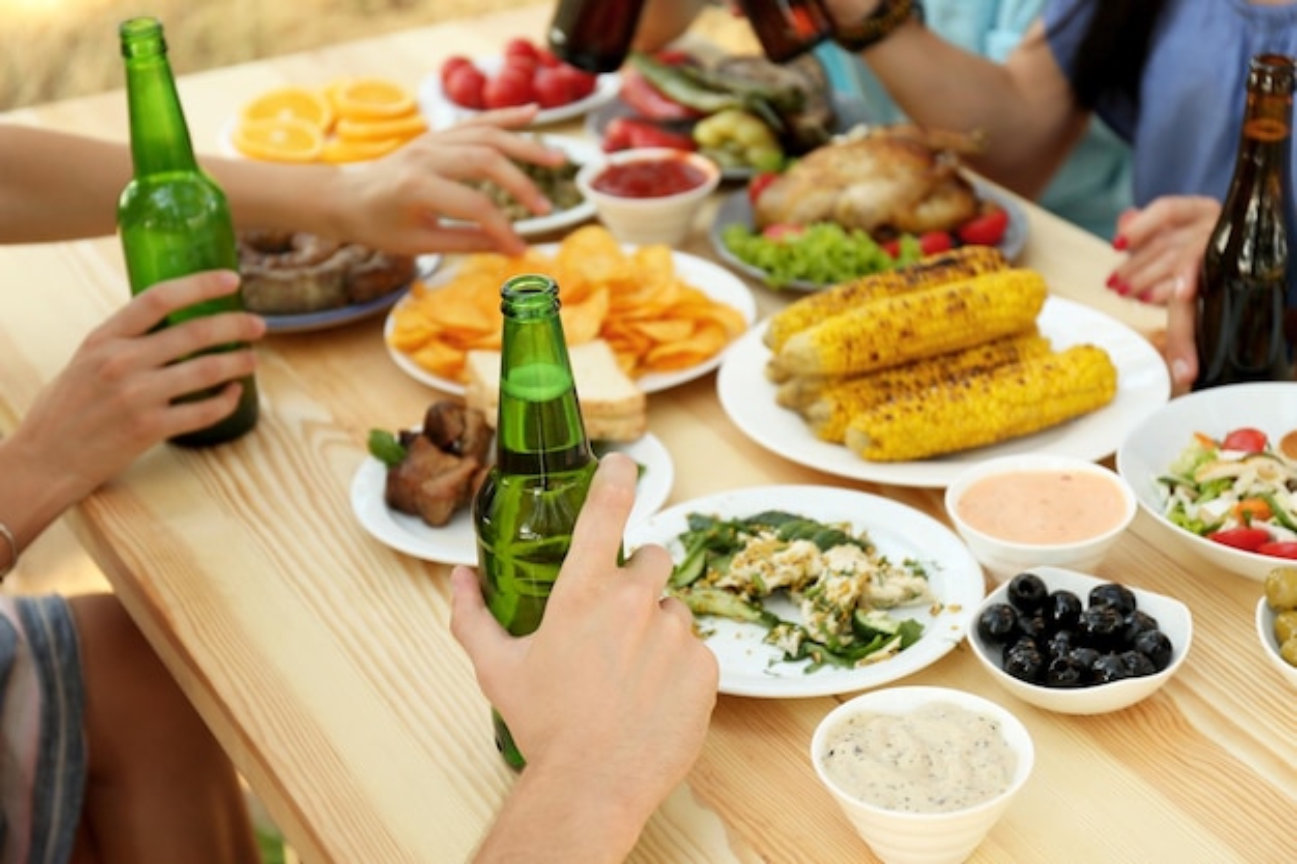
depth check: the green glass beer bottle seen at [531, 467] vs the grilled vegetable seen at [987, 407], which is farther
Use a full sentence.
Measured from the camera, the farther of the green glass beer bottle seen at [531, 467] and the grilled vegetable seen at [987, 407] is the grilled vegetable.
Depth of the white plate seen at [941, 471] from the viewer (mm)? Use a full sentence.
Along the camera's viewing axis, the white plate seen at [941, 471] is 1336 mm out.
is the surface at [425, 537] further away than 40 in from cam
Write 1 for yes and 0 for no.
1
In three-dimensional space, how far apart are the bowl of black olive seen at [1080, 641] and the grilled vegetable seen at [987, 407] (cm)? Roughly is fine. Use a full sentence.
The Euclidean distance from the bowl of black olive seen at [1080, 641] to the grilled vegetable seen at [987, 407] measures 23 cm.
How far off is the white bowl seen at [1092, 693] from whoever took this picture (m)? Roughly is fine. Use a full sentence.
In this image, the depth of the white bowl seen at [1092, 693] is roughly 1.12 m.
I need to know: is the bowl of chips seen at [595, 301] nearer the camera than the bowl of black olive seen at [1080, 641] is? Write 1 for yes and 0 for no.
0
